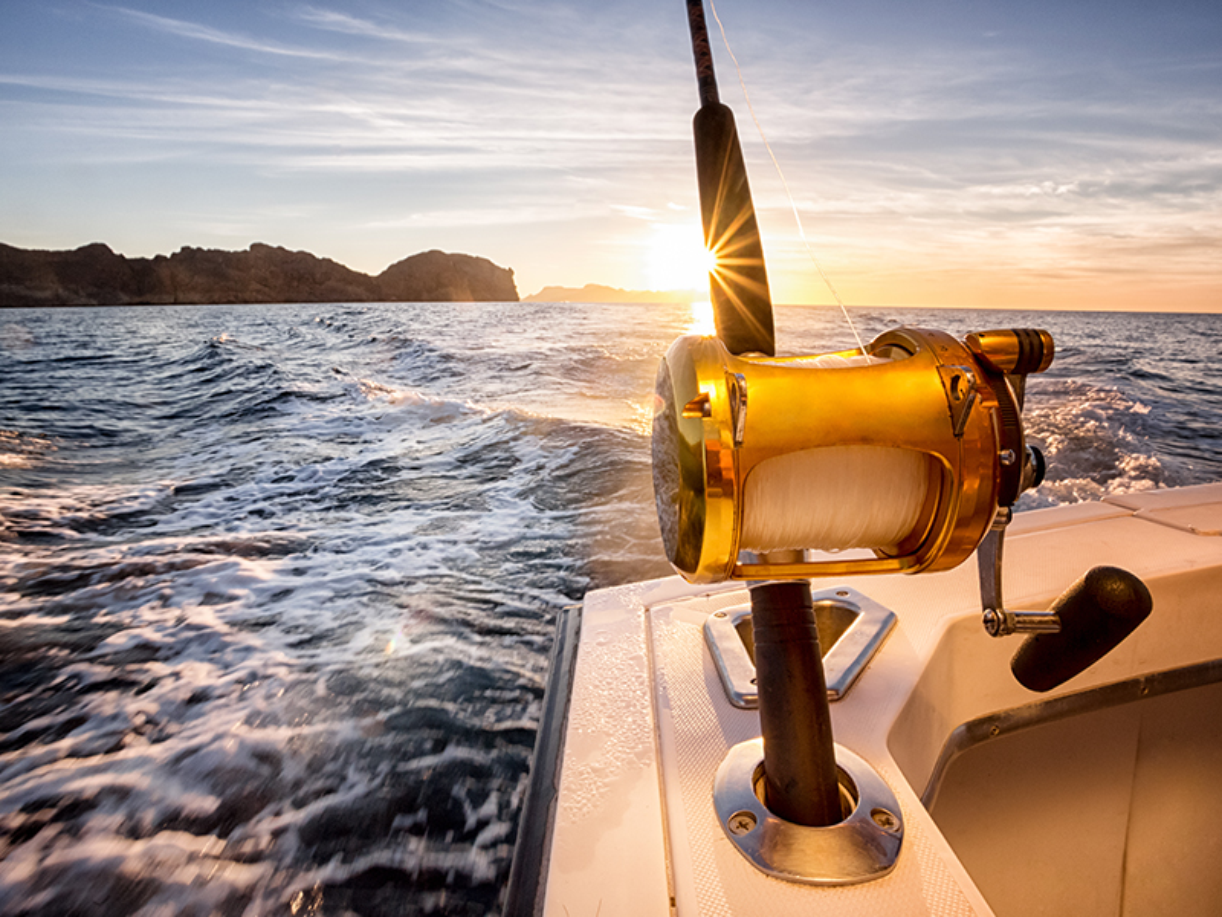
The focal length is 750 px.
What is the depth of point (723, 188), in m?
0.34
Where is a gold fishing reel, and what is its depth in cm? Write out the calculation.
Location: (842, 453)
Endpoints: (656, 483), (1019, 422)
Apparent size = √((1019 − 656)² + (483 − 422)²) = 368 px
True size ≈ 12.6 cm
Distance from the camera = focal length × true size ÷ apparent size = 750 × 12.6 ÷ 368 = 25.7 cm
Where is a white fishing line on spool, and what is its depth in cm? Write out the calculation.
Location: (834, 499)
Endpoints: (743, 512), (927, 485)
Apparent size = √((927 − 743)² + (512 − 485)²) = 186 px
True size ≈ 6.7 cm
Distance from the camera = focal length × true size ÷ apparent size = 750 × 6.7 ÷ 186 = 27.0 cm
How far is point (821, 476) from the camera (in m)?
0.27
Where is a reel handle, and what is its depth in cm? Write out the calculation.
Location: (1083, 627)
Endpoints: (1021, 683), (1140, 580)
Apparent size = √((1140 − 1021)² + (683 − 580)²) = 157 px
True size ≈ 6.2 cm
Distance from the camera = focal length × true size ÷ apparent size = 750 × 6.2 ÷ 157 = 29.6 cm
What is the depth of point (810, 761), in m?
0.30
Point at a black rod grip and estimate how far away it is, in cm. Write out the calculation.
Location: (795, 706)
Endpoints: (776, 584), (810, 826)
Apparent size = √((810 − 776)² + (826 − 584)²) = 244 px
True size ≈ 9.9 cm
Distance from the camera = focal length × true size ÷ apparent size = 750 × 9.9 ÷ 244 = 30.4 cm
